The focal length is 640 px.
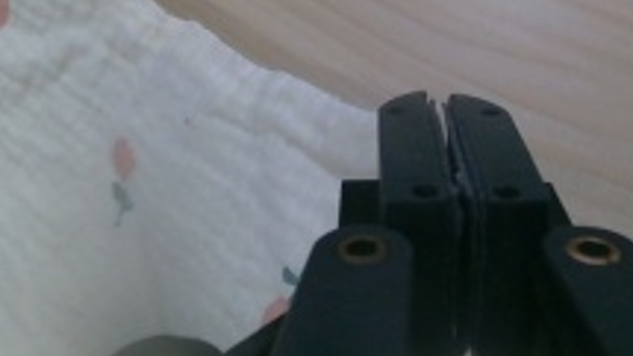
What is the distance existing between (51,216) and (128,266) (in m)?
0.039

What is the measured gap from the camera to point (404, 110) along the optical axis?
98 millimetres

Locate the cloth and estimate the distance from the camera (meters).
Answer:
(54, 198), 0.228 meters

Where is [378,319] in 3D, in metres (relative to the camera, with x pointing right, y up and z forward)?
(0.006, -0.013, 0.061)

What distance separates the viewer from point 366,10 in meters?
0.245

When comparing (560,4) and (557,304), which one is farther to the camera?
(560,4)

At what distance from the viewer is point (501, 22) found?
0.223m

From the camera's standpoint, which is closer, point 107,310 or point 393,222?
point 393,222

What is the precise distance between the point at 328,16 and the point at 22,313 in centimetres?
14.5

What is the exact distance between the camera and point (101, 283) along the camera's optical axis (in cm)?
20.6

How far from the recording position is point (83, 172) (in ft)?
0.751

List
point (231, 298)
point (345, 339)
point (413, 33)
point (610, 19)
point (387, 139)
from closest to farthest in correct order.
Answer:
point (345, 339), point (387, 139), point (231, 298), point (610, 19), point (413, 33)

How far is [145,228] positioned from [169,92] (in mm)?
44

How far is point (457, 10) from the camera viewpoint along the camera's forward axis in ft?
0.760

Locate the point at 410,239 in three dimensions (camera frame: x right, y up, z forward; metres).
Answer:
(0.012, -0.007, 0.078)

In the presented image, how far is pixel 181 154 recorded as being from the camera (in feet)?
0.685

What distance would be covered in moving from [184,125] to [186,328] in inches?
2.45

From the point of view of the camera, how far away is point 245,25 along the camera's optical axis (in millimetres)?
260
